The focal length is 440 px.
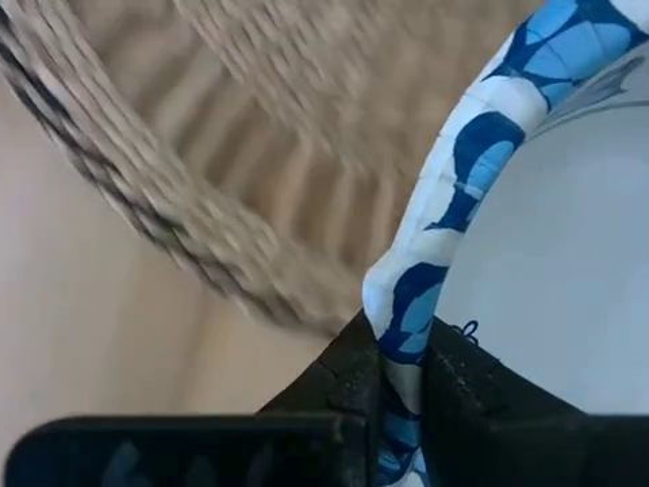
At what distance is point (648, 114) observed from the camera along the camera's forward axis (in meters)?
0.108

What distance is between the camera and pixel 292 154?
15.5 cm

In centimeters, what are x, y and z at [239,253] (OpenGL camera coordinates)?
(-3.1, -0.4, -16.4)

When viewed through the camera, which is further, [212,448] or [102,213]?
[102,213]

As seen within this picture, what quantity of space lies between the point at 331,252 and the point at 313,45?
7.0 cm

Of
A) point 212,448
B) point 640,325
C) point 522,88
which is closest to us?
point 212,448

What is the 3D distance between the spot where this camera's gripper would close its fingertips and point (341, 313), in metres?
0.057

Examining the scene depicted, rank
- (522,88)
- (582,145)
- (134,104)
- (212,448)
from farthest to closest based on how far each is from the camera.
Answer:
(134,104), (582,145), (522,88), (212,448)

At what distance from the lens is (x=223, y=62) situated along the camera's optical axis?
0.493ft

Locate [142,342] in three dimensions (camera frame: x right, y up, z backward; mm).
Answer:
(-71, -39, -175)

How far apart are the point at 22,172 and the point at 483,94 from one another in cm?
16.8

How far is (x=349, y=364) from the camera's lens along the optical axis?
0.072 m

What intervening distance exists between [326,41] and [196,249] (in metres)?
0.086

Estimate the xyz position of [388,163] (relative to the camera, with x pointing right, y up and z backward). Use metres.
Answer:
(0.023, 0.028, -0.153)

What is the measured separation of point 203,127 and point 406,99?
0.071 m

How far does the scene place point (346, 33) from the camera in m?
0.143

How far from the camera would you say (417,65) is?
145 millimetres

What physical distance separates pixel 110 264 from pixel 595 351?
17.4cm

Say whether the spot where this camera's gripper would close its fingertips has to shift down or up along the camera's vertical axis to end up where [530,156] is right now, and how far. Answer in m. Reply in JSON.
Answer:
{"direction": "up", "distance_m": 0.042}

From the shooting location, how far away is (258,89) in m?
0.149

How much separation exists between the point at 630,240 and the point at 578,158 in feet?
0.114

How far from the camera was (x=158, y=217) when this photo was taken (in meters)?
0.162

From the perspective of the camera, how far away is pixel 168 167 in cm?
16.0

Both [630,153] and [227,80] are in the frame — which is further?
[227,80]

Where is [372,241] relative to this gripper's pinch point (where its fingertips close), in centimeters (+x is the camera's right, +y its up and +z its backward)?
(0.0, 2.1, -5.0)

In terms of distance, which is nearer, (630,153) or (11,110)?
(630,153)

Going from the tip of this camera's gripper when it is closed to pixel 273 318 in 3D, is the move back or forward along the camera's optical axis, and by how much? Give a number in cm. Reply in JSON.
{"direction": "forward", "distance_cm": 5.9}
